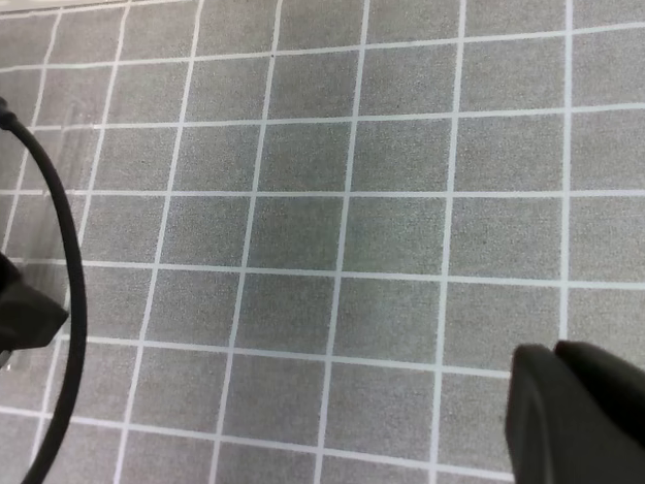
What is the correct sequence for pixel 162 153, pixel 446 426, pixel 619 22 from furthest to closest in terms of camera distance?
pixel 162 153 > pixel 619 22 > pixel 446 426

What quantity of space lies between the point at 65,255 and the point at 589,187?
0.258m

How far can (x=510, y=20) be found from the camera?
0.301m

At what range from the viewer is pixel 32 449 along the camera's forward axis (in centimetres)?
30.6

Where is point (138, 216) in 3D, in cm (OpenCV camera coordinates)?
(-9.6, -1.3, 32.8)

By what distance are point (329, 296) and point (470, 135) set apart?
9.7 cm

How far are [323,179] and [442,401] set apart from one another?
0.386 ft

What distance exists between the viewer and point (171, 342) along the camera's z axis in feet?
0.992

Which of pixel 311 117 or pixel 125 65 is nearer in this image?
pixel 311 117

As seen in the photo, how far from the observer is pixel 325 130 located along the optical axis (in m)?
0.312

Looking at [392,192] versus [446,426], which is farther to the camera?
[392,192]

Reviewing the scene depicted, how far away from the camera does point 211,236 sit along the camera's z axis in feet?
1.028

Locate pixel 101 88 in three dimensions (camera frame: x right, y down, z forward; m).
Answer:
(-0.125, -0.087, 0.359)

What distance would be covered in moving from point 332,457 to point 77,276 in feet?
0.532

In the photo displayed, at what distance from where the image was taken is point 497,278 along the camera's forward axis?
26.8 cm

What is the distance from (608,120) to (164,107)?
0.220 m

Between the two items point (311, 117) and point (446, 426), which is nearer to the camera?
point (446, 426)

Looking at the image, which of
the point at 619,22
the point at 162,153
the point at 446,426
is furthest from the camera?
the point at 162,153

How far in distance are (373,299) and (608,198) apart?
0.106m

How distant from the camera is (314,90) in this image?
1.051 ft

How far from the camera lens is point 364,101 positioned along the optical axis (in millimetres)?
310

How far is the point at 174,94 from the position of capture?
1.129ft

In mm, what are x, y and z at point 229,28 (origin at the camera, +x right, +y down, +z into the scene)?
(-51, -116, 346)
